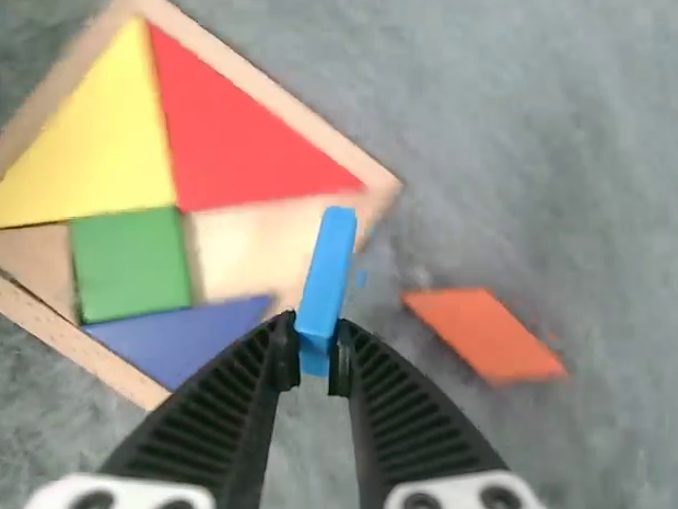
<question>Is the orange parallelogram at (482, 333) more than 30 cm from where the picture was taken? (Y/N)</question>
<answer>N</answer>
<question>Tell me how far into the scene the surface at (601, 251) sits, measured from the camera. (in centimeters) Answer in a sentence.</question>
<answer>The surface at (601, 251) sits about 21.0 cm away.</answer>
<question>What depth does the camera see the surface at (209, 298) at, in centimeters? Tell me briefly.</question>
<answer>18.4 cm from the camera.</answer>
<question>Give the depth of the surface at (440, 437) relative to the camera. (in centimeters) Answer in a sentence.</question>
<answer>The camera is 8.9 cm from the surface at (440, 437).</answer>
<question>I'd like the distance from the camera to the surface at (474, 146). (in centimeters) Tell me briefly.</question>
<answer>20.5 cm or so.</answer>
